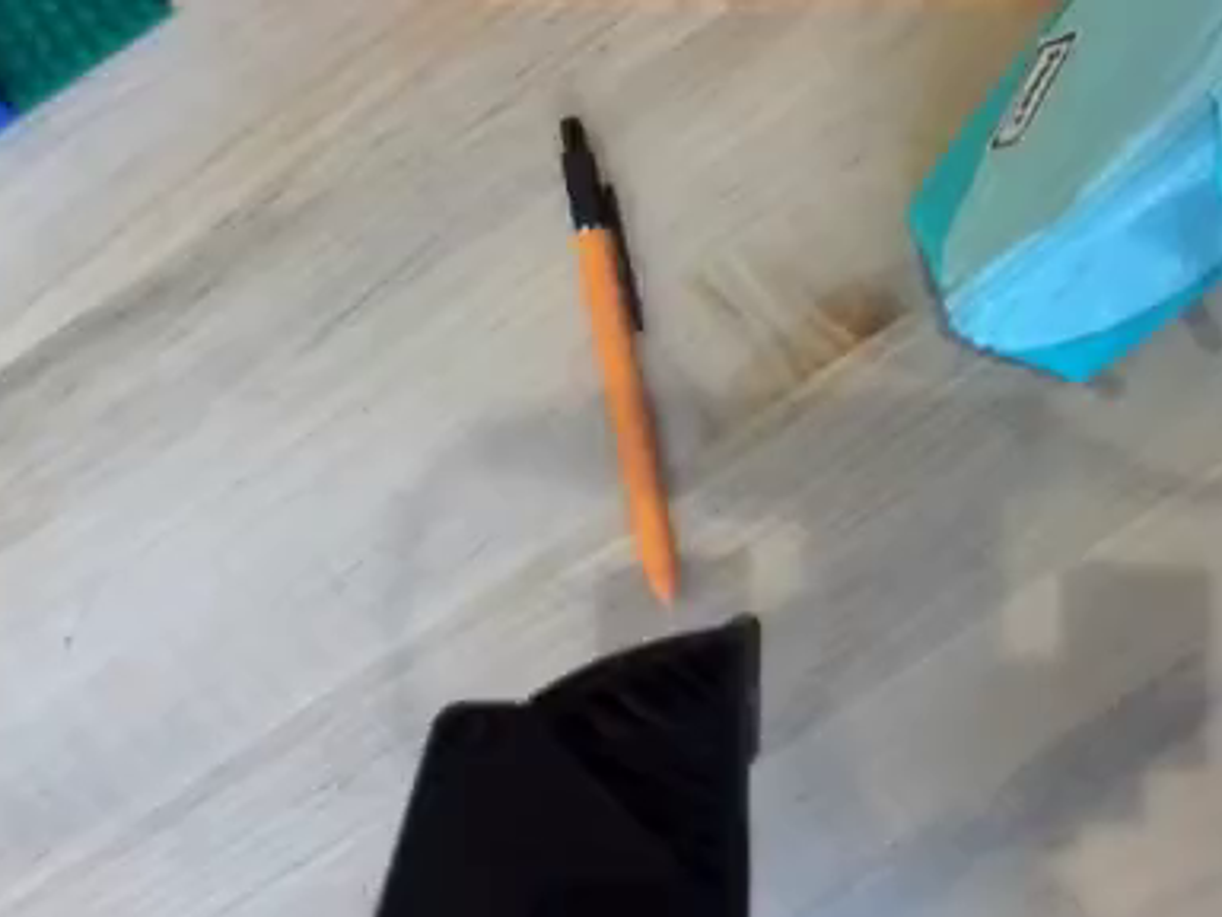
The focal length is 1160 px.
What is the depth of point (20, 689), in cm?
35.6
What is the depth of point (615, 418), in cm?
35.3
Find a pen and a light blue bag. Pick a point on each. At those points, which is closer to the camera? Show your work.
Pen: at (596, 211), depth ≈ 34.6 cm
Light blue bag: at (1140, 160), depth ≈ 26.6 cm
Comparison: 26.6 < 34.6
Closer: light blue bag
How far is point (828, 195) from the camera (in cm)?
35.5
